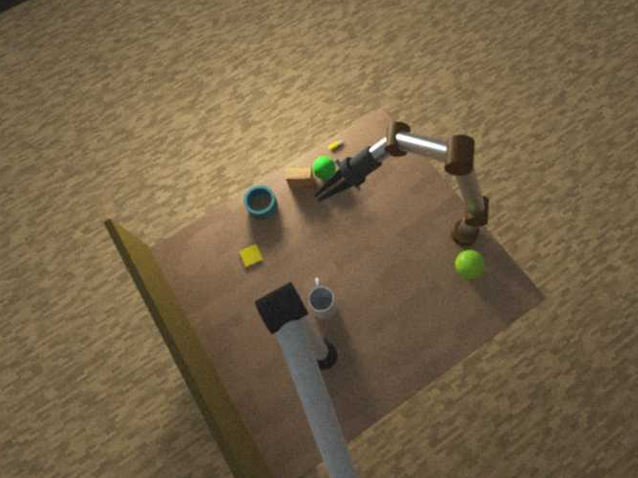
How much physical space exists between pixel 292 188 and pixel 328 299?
374 mm

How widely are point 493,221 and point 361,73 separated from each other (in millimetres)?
1102

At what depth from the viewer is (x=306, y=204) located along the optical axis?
4.598ft

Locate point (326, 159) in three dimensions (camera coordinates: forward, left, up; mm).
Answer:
(1372, -23, 242)

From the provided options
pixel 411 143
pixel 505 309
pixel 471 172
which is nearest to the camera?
pixel 471 172

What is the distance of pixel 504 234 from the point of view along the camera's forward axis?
2118 millimetres

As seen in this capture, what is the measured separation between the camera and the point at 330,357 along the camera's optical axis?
112.7 cm

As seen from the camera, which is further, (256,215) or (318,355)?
(256,215)

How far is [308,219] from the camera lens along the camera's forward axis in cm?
138.3

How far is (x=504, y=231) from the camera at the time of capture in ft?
6.964

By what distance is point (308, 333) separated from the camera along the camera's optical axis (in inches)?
31.52

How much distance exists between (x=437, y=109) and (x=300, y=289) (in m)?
1.533

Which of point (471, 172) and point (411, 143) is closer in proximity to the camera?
point (471, 172)

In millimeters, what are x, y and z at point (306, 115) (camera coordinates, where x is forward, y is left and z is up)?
(2462, 68, 667)

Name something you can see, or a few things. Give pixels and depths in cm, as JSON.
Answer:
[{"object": "ball", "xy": [324, 167], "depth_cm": 136.3}, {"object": "tile", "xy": [250, 255], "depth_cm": 135.4}, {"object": "mug", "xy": [322, 301], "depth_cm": 128.6}]

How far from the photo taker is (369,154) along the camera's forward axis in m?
1.120

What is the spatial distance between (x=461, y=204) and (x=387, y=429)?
3.468ft

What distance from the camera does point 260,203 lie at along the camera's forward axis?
1.419 m
